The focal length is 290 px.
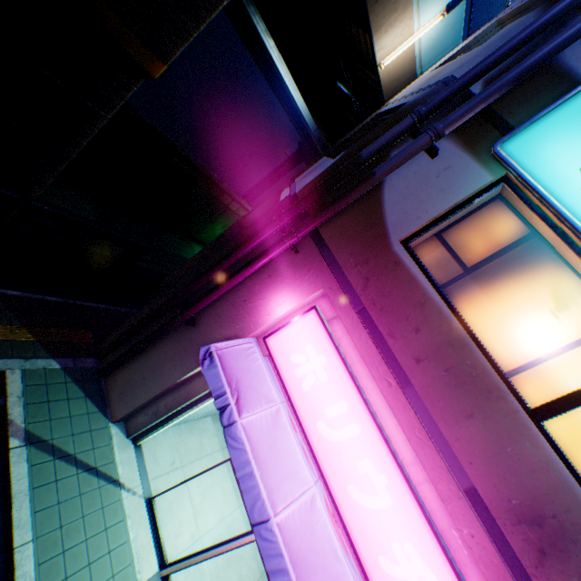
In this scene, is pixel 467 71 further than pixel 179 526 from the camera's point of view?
No

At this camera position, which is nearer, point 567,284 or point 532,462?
point 532,462

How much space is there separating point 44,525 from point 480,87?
9.40 m

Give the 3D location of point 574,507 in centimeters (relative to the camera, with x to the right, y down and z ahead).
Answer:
(298, 227, 305)

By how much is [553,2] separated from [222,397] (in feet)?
24.4

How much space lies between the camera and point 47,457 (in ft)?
16.4

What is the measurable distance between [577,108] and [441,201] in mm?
1830

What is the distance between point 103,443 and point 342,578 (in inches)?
194

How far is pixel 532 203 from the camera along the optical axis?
3838mm

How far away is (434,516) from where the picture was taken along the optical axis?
3965 millimetres

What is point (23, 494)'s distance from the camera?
14.8 ft

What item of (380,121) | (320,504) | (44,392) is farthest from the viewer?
(380,121)

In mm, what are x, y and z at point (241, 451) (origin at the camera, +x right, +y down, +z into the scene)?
(-709, 2310, 4164)

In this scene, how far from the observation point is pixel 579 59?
151 inches

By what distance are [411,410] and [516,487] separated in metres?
1.27

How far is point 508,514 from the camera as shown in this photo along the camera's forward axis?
128 inches

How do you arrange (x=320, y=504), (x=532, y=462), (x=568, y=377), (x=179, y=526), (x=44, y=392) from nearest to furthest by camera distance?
(x=532, y=462) < (x=568, y=377) < (x=320, y=504) < (x=44, y=392) < (x=179, y=526)

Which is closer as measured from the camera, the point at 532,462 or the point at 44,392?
the point at 532,462

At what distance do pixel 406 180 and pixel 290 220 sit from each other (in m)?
1.91

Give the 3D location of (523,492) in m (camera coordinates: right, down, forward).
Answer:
(2.60, 2.25, 3.24)

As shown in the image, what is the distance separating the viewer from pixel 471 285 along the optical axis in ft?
14.4

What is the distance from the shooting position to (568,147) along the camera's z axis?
3.62m

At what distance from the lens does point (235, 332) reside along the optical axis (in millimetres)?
5297
